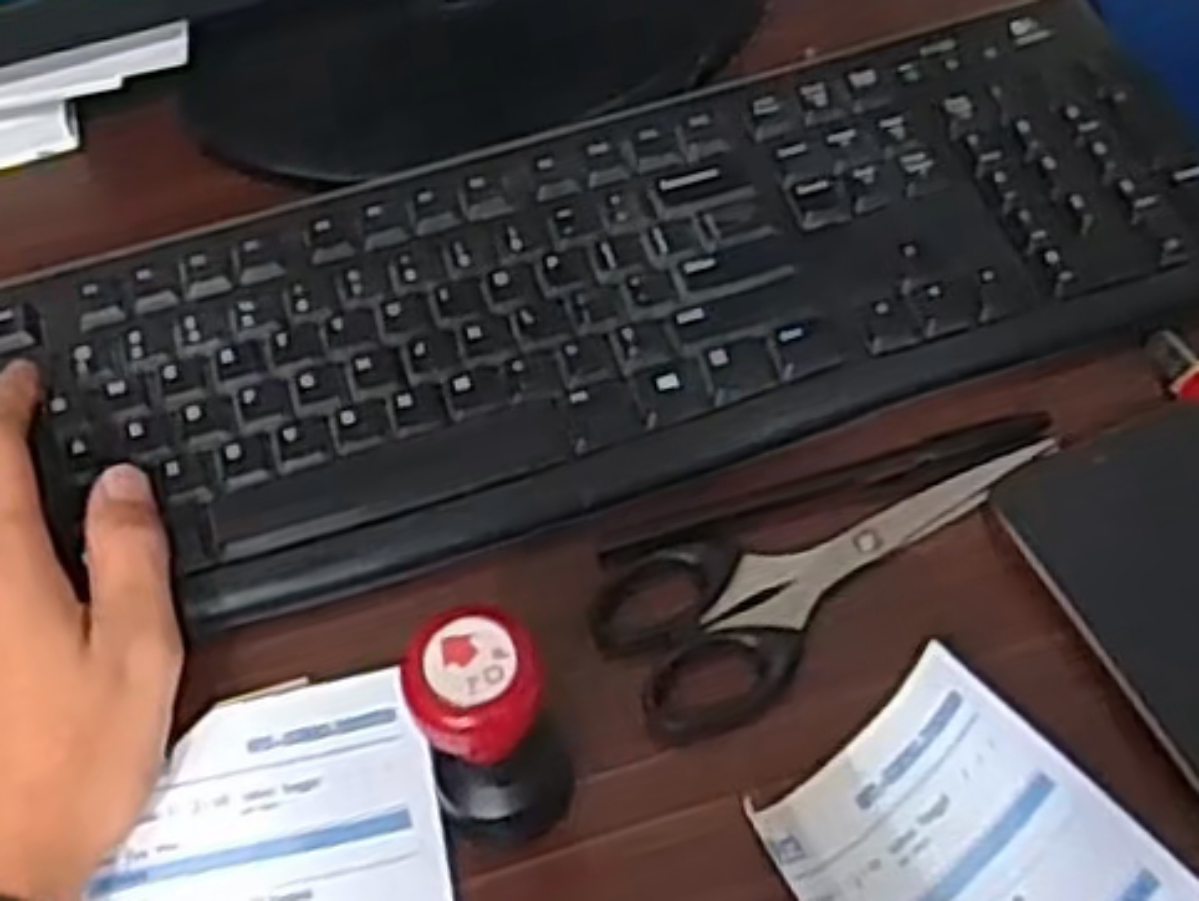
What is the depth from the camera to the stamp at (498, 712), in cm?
40.7
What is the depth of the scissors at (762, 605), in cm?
46.4
